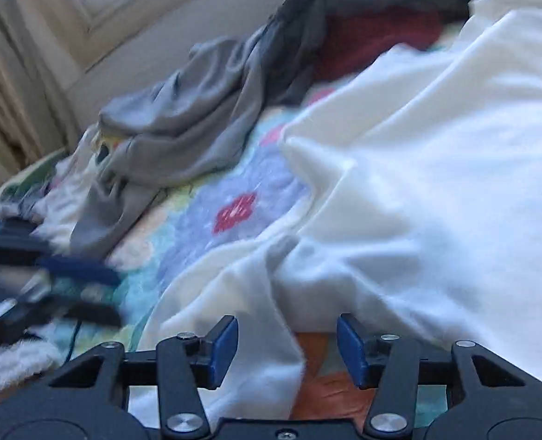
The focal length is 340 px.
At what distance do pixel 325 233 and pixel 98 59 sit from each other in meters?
1.040

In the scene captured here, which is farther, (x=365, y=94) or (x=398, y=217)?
(x=365, y=94)

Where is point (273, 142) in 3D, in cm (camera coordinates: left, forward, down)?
(-0.2, 34.4, -7.8)

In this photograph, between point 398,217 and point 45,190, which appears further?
point 45,190

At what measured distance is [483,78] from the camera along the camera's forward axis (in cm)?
22.5

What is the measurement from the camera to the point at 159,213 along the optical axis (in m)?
0.381

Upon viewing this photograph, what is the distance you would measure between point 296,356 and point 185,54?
98.8 centimetres

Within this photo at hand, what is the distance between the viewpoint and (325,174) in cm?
22.4

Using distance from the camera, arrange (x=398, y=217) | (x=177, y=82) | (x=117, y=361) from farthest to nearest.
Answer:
(x=177, y=82)
(x=398, y=217)
(x=117, y=361)

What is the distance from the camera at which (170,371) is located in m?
0.073

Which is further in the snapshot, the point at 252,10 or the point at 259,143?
the point at 252,10

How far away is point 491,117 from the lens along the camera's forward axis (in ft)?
0.676

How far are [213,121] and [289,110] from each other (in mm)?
95

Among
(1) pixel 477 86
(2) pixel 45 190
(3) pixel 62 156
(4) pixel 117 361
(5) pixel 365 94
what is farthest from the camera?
(3) pixel 62 156

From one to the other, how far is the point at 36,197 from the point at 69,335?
0.539 m

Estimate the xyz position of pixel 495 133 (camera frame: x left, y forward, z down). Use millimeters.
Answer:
(-152, 195, -62)

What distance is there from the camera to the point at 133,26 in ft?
2.804

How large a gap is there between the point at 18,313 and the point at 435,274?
0.648 ft

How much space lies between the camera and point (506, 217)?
15.2 centimetres

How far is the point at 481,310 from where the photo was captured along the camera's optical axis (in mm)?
130

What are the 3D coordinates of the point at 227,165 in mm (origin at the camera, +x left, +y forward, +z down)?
(47, 371, -59)

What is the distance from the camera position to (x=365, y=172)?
0.709 ft
